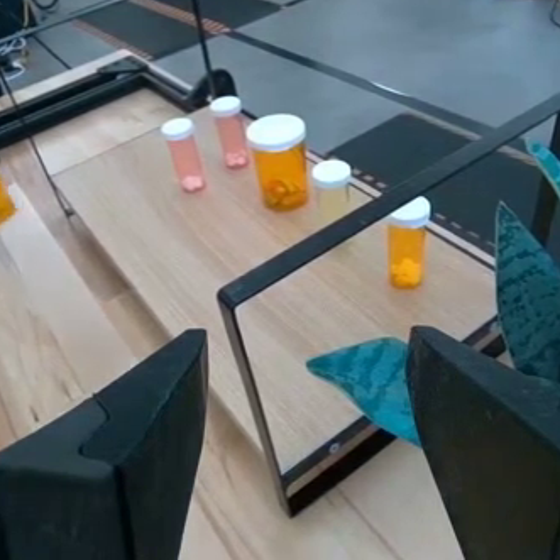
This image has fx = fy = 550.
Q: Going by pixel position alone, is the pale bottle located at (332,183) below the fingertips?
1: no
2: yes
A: 1: no
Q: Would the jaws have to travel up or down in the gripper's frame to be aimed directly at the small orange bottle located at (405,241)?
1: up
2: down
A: 2: down
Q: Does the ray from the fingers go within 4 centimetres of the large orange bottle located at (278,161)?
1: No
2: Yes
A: 2: Yes
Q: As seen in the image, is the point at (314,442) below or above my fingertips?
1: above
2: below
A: 2: below
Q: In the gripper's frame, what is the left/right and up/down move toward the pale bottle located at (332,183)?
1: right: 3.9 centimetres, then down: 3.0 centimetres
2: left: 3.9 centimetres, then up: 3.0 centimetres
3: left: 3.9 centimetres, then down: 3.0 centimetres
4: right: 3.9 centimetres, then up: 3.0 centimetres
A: 1: right: 3.9 centimetres, then down: 3.0 centimetres
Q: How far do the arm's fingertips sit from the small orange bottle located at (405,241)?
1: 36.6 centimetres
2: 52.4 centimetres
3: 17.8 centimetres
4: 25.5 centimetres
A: 4: 25.5 centimetres
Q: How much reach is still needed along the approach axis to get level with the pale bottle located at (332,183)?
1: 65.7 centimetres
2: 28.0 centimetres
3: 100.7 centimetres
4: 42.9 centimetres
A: 2: 28.0 centimetres
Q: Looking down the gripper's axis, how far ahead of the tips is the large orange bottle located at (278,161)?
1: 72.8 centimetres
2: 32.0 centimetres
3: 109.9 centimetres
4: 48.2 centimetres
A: 2: 32.0 centimetres
